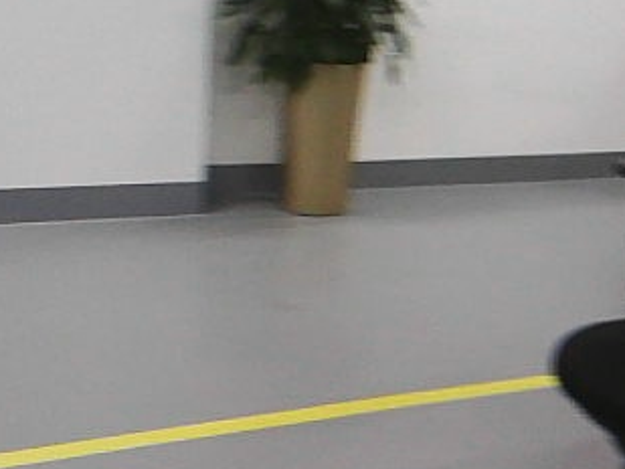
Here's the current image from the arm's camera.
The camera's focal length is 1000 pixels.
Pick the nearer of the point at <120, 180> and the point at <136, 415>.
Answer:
Should be the point at <136, 415>.
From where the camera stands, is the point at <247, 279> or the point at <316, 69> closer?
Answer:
The point at <247, 279>, I think.
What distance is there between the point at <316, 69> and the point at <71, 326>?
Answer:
approx 1.28 m
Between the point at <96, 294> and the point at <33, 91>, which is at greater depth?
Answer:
The point at <33, 91> sits farther back.
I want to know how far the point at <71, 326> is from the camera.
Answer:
About 2.48 m from the camera.
